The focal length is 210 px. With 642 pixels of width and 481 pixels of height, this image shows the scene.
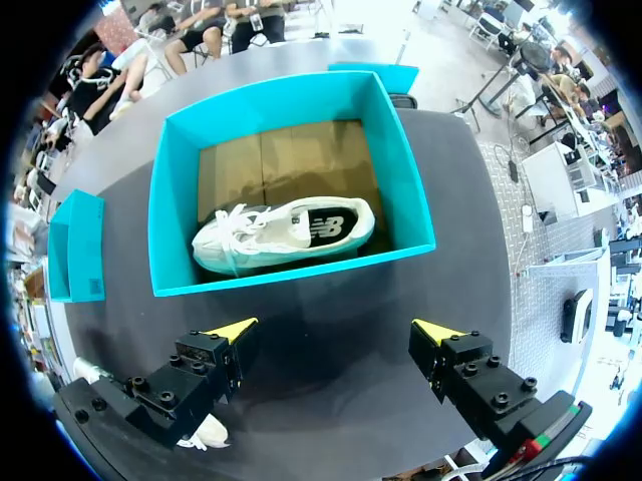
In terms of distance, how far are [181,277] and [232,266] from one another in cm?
10.2

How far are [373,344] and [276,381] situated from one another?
0.199 metres

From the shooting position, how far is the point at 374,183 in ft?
1.235

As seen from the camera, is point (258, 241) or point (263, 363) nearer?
point (258, 241)

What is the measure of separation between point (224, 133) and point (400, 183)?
34.9 cm

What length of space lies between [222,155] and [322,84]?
0.793ft

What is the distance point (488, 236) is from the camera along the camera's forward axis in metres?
0.389

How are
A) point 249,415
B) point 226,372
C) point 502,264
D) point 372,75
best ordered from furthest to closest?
1. point 502,264
2. point 249,415
3. point 372,75
4. point 226,372

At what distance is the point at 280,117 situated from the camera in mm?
341

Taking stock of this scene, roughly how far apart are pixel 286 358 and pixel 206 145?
45.8 cm

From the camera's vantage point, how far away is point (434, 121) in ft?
1.358

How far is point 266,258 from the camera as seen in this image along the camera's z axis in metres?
0.256

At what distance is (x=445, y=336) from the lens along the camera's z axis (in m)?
0.078

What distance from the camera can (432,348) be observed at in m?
0.077

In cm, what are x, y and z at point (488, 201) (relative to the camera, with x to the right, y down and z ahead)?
(36.3, -10.6, 39.9)

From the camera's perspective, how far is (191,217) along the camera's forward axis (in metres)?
0.322

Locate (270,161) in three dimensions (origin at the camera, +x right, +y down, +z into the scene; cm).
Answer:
(-12.4, -16.1, 36.6)

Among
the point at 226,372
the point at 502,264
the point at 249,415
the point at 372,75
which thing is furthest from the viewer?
the point at 502,264

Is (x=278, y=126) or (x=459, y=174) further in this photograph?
(x=459, y=174)

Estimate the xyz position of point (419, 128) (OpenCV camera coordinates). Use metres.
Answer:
(0.195, -0.273, 0.406)

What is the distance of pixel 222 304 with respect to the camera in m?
0.339

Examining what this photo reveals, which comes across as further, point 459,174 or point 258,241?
point 459,174

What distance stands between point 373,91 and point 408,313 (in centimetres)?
39.9
